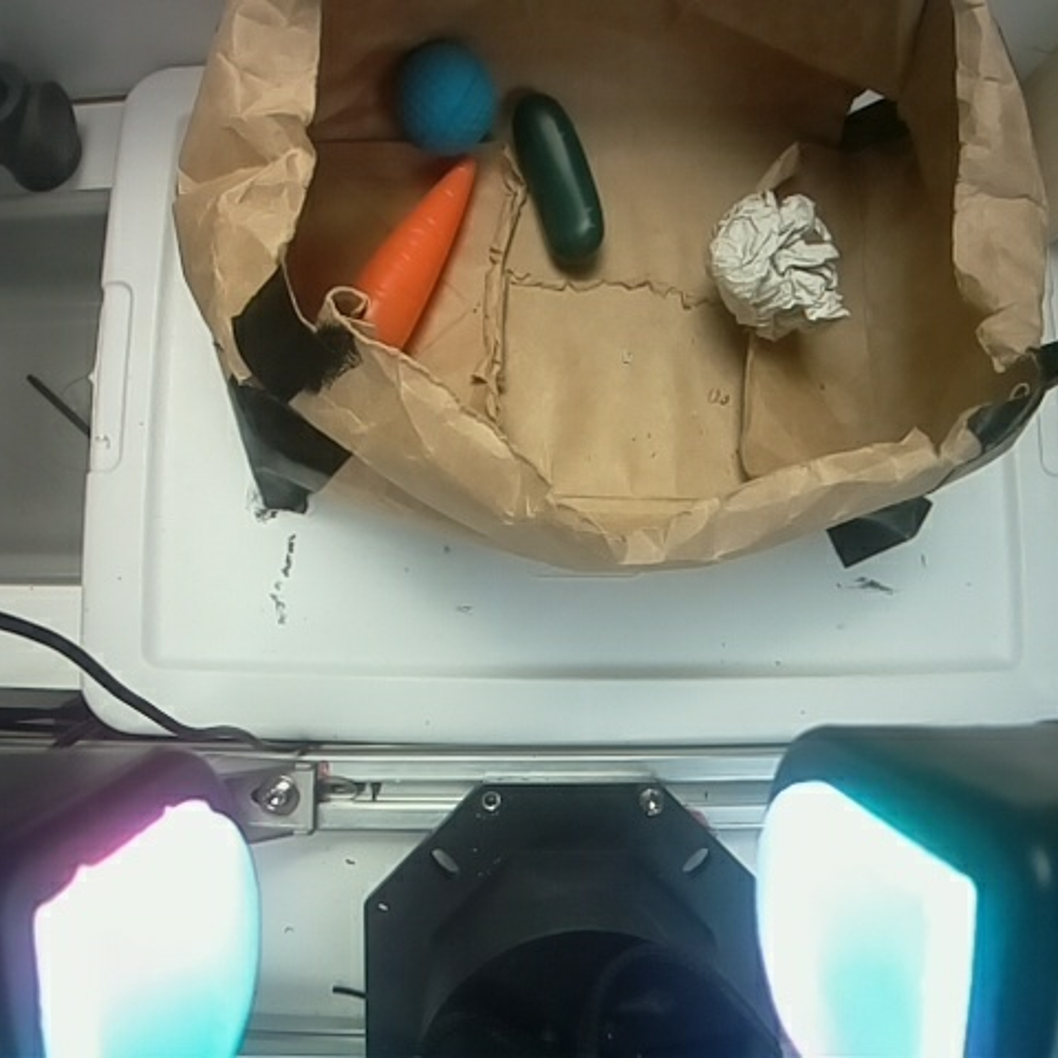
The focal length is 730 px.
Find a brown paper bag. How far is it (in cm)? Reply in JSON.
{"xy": [594, 419], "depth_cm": 29.3}
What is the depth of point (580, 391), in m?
0.295
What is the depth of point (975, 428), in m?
0.183
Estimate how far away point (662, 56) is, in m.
0.282
